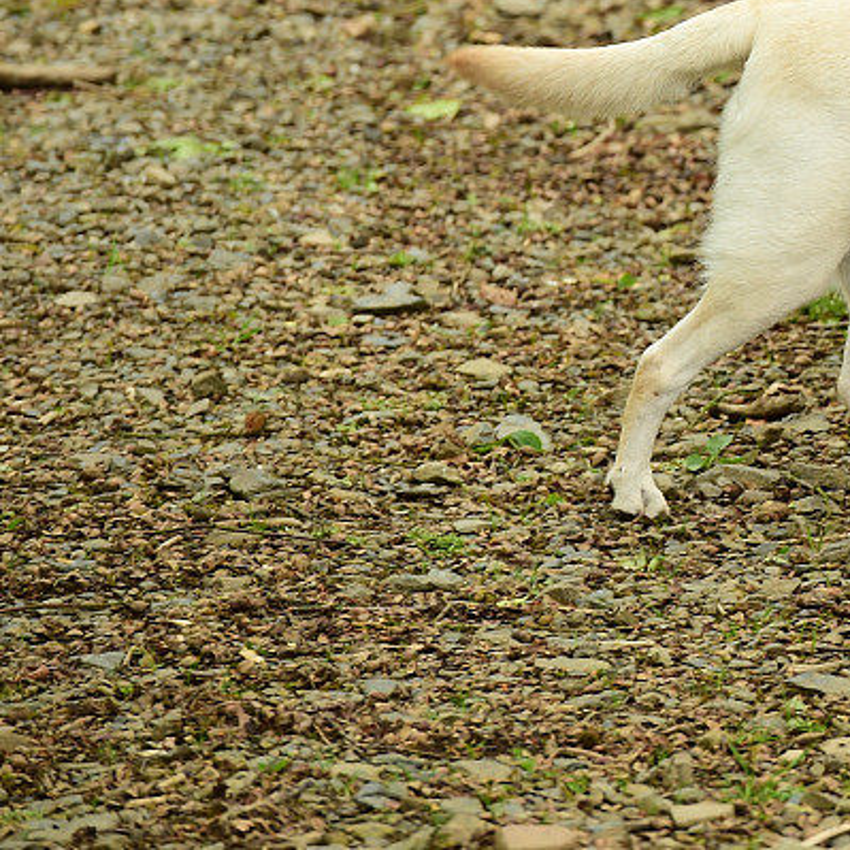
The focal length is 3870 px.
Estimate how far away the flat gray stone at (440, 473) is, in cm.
1098.0
